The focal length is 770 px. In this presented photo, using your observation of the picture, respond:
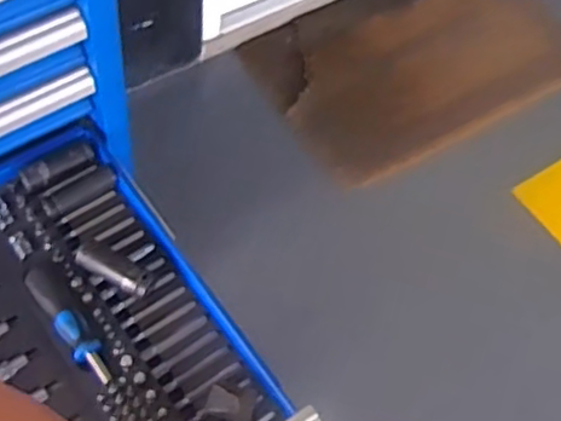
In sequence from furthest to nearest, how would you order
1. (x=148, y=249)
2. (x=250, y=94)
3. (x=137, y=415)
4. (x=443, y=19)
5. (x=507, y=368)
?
(x=443, y=19), (x=250, y=94), (x=507, y=368), (x=148, y=249), (x=137, y=415)

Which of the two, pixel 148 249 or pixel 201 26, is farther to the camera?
pixel 201 26

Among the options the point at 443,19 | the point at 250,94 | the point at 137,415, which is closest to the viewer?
the point at 137,415

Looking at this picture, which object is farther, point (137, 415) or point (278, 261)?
point (278, 261)

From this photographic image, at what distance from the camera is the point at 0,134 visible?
30.42 inches

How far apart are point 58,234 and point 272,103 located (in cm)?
87.5

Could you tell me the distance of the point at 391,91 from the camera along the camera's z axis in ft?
5.48

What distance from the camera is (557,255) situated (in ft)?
4.97

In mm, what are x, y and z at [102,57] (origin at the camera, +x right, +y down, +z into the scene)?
(-175, -150, 743)

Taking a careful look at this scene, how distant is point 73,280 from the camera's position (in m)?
0.75

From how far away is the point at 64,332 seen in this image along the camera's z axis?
2.380 feet

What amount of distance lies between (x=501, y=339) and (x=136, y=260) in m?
0.91

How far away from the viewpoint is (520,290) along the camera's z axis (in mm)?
1482

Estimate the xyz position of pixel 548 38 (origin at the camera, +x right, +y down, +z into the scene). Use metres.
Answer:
(0.602, -0.388, 1.750)

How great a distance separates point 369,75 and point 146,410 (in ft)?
3.76

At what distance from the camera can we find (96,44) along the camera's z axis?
72.3cm

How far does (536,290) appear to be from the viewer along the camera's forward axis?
1481 millimetres

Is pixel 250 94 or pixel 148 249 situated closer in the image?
pixel 148 249

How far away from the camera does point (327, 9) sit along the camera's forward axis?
1748 mm

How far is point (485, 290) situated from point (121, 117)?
90.0 centimetres

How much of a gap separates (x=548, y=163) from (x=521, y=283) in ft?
0.91

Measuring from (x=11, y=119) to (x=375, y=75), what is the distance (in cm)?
106.3

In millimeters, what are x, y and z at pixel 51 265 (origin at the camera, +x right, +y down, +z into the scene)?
(-233, 56, 771)
